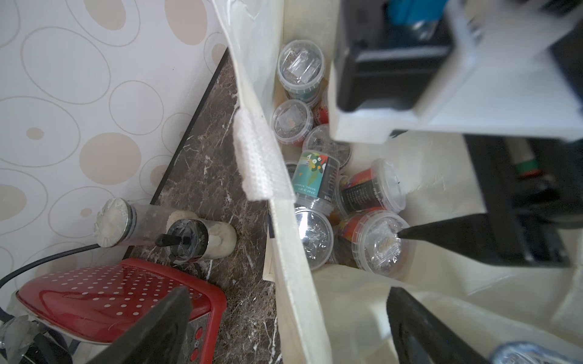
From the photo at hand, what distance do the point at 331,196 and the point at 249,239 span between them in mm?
209

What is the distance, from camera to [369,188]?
0.26 meters

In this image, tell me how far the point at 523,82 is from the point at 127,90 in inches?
21.34

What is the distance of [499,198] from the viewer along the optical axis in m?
0.09

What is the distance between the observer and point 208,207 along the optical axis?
43.8cm

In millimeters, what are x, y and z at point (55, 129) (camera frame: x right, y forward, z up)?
(-389, 338, 80)

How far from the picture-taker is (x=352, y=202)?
0.27m

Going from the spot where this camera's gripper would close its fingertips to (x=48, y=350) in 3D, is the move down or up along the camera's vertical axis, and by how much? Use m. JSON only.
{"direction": "down", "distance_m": 0.120}

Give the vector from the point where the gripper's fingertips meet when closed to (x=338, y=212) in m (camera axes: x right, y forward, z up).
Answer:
(0.066, 0.179, 0.011)

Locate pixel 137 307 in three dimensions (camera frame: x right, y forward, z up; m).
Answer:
(-0.200, 0.268, -0.155)

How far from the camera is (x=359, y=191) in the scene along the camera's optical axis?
266 mm

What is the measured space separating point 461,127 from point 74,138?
532 mm

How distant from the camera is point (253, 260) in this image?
0.38m

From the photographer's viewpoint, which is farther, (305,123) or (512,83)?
(305,123)

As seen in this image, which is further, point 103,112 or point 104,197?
point 104,197

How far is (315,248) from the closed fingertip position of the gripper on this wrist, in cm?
14.5

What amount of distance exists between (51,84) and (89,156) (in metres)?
0.12

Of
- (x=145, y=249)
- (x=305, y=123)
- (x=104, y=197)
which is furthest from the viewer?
(x=145, y=249)

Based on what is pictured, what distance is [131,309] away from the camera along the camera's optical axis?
0.26m

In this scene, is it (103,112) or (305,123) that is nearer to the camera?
(305,123)

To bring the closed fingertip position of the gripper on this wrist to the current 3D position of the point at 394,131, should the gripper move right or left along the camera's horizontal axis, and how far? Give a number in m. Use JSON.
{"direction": "right", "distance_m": 0.042}

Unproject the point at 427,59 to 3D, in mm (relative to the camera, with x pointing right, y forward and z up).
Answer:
(41, 61, 34)

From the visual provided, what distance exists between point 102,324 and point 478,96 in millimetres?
370

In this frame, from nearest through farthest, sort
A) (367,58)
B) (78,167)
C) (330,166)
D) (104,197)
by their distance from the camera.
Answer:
(367,58) → (330,166) → (78,167) → (104,197)

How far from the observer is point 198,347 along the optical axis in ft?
1.04

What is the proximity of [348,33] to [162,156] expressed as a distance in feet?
1.83

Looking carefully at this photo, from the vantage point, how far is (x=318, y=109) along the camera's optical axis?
1.066ft
